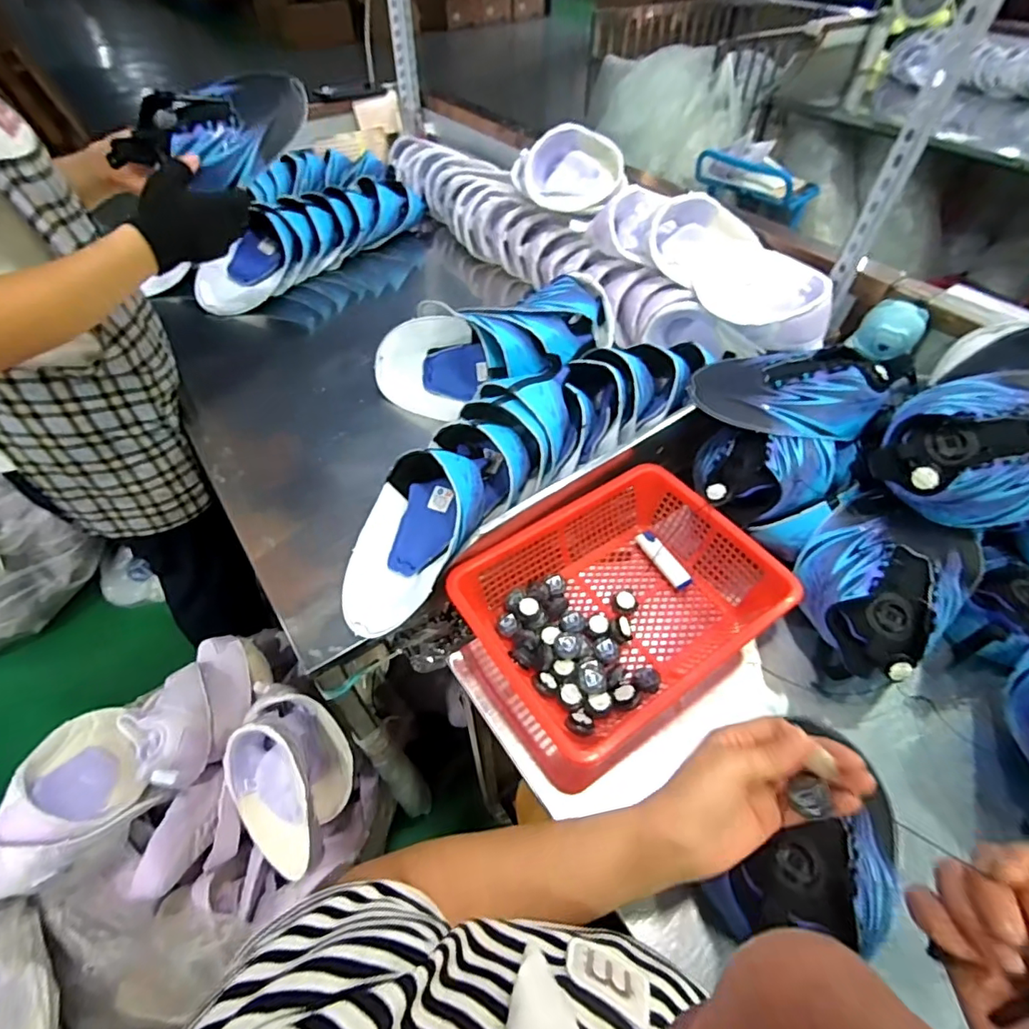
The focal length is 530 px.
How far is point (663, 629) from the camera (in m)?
0.52
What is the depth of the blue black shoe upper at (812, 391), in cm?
62.8
